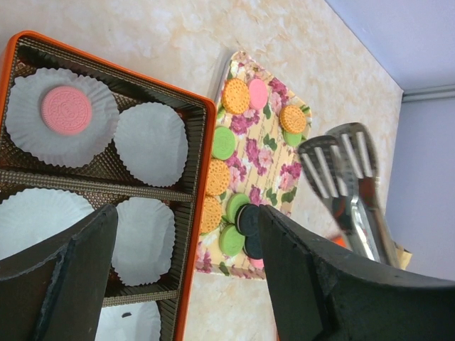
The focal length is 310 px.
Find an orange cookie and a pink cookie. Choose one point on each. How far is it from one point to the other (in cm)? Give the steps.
Orange cookie: at (237, 95), depth ≈ 41.4 cm
Pink cookie: at (67, 104), depth ≈ 27.9 cm
Gap in the image plane ≈ 18.2 cm
Depth gap = 41.4 − 27.9 = 13.5 cm
Distance = √(gap in the image plane² + depth gap²) = √(18.2² + 13.5²) = 22.7 cm
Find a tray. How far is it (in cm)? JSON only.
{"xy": [12, 170], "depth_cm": 22.8}
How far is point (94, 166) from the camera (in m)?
0.303
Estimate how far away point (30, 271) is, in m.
0.072
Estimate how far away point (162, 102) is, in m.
0.334
